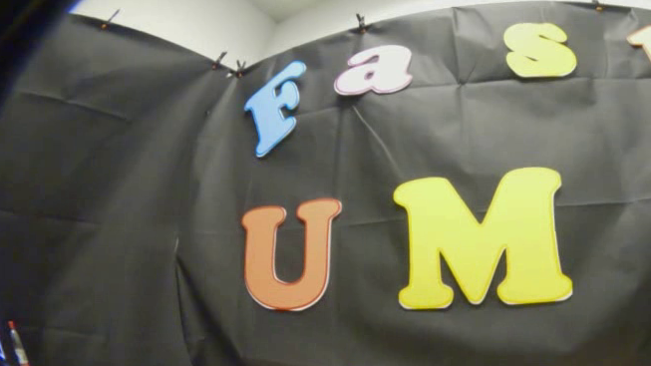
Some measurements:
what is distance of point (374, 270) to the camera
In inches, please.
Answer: In camera coordinates, point (374, 270) has a depth of 26in.
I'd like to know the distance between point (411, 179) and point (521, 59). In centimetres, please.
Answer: The distance from point (411, 179) to point (521, 59) is 48cm.
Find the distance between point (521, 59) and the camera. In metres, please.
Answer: Point (521, 59) sits 0.68m from the camera.
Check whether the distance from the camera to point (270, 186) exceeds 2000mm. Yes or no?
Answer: no
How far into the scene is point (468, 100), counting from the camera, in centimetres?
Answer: From where the picture was taken, point (468, 100) is about 71cm away.
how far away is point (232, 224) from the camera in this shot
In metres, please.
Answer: Relative to the camera, point (232, 224) sits at a depth of 0.94m.
